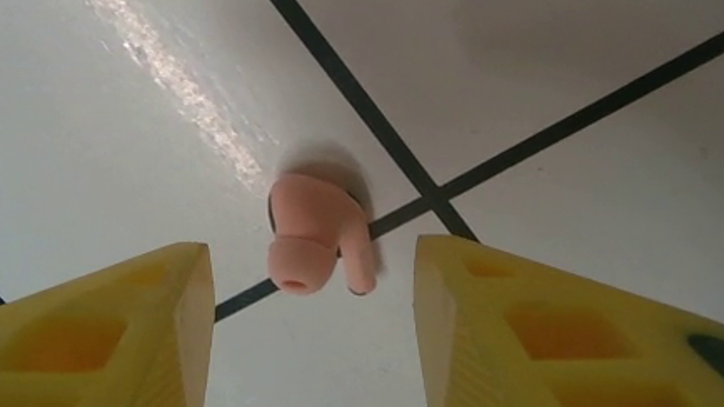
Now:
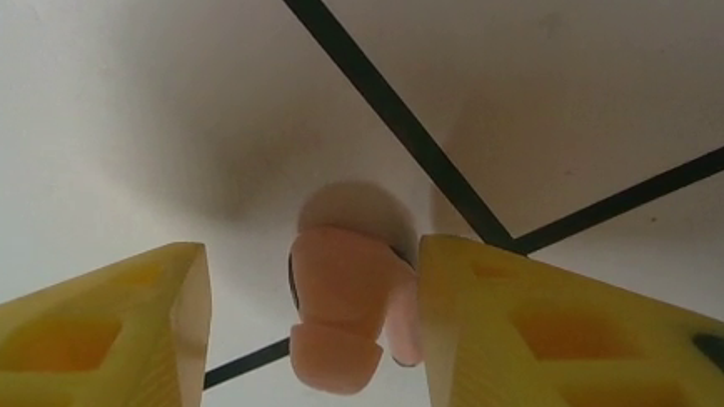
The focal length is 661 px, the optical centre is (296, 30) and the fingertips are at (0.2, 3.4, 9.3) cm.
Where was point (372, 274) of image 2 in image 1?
[332, 212]
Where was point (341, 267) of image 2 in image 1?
[308, 206]
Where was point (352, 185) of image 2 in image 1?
[319, 142]
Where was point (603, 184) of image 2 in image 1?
[501, 140]
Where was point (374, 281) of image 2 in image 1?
[333, 216]
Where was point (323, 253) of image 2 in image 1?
[295, 194]
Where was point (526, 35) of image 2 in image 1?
[437, 25]
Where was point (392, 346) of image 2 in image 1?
[346, 275]
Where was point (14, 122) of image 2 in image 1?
[67, 92]
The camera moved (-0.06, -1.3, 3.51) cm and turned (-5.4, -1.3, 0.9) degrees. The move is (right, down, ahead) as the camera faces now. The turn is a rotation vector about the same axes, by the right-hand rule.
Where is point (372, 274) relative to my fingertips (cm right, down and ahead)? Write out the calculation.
In image 1: (332, 212)
Lens distortion: small
Corrected for the turn = (332, 212) rotated by (5.4, 1.3, -0.9) degrees = (348, 146)
Parallax in y = 146 - 274 = -128 px
Pixels from centre = 146 - 30 = 116 px
Depth = (focal length × move down - pixels from centre × move ahead) / parallax = (661 × (-1.3) - 116 × 3.51) / (-128) = (-859.3 - 407.16) / (-128) = -1266.46 / (-128) = 9.9 cm
Right of the camera = (x - centre x) × depth / focal length = (372 - 296) × 9.9 / 661 = 1.1 cm
Down from the camera = (y - centre y) × depth / focal length = (274 - 30) × 9.9 / 661 = 3.7 cm
From the fingertips = (right, down, depth) - fingertips = (1.1, 3.7, 9.9) - (0.2, 3.4, 9.3) = (0.9, 0.3, 0.6) cm
If I closed now, would that point be between the fingertips? yes
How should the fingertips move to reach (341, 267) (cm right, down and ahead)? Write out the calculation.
In image 1: (308, 206)
Lens distortion: small
Corrected for the turn = (308, 206) rotated by (5.4, 1.3, -0.9) degrees = (325, 141)
Parallax in y = 141 - 267 = -126 px
Pixels from centre = 141 - 30 = 111 px
Depth = (focal length × move down - pixels from centre × move ahead) / parallax = (661 × (-1.3) - 111 × 3.51) / (-126) = (-859.3 - 389.61) / (-126) = -1248.91 / (-126) = 9.9 cm
Right of the camera = (x - centre x) × depth / focal length = (341 - 296) × 9.9 / 661 = 0.7 cm
Down from the camera = (y - centre y) × depth / focal length = (267 - 30) × 9.9 / 661 = 3.5 cm
From the fingertips = (right, down, depth) - fingertips = (0.7, 3.5, 9.9) - (0.2, 3.4, 9.3) = (0.5, 0.1, 0.6) cm
If I closed now, would that point be between the fingertips? yes
